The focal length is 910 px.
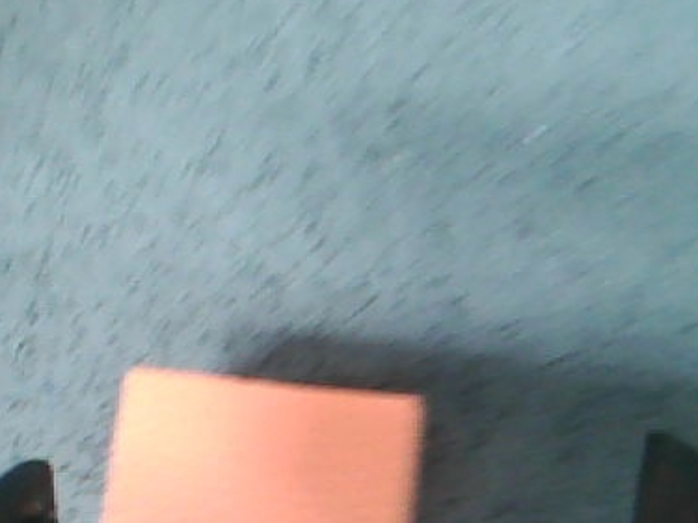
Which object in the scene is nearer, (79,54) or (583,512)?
(583,512)

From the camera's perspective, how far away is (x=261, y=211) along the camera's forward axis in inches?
9.85

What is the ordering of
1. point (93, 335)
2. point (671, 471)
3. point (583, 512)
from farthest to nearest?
point (93, 335) → point (583, 512) → point (671, 471)

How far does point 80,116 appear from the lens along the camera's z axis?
0.26 meters

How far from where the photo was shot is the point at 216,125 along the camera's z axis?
0.26 metres

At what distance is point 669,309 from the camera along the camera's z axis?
0.771 feet

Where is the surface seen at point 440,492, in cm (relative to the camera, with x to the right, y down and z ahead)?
(2.3, 5.8, 23.0)

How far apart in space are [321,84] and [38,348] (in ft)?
0.35

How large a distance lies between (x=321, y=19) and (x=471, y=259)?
0.266ft

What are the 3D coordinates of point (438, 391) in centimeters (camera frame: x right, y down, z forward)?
(2.3, 3.3, 23.6)

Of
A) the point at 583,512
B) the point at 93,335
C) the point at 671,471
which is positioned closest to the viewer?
the point at 671,471

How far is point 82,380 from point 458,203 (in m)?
0.11

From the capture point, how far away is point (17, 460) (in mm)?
241

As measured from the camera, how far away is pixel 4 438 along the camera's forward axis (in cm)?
24.3

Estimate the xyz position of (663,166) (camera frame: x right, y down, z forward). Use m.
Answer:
(0.082, -0.025, 0.243)

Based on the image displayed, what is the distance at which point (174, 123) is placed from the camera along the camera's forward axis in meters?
0.26

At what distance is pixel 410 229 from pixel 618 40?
0.08 m

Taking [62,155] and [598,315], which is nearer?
[598,315]

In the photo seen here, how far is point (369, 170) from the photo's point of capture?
25.0cm

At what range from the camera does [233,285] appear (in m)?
0.25

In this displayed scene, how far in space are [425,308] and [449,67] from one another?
0.07 meters

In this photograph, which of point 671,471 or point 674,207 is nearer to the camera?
point 671,471

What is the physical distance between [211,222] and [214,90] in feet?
0.13
